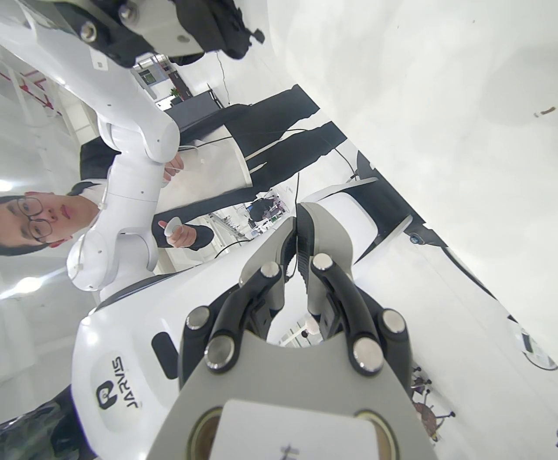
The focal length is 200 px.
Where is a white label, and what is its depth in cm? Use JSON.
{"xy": [253, 430], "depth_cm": 4.6}
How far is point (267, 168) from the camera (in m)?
0.790
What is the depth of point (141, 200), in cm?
41.6
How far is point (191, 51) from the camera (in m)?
0.096
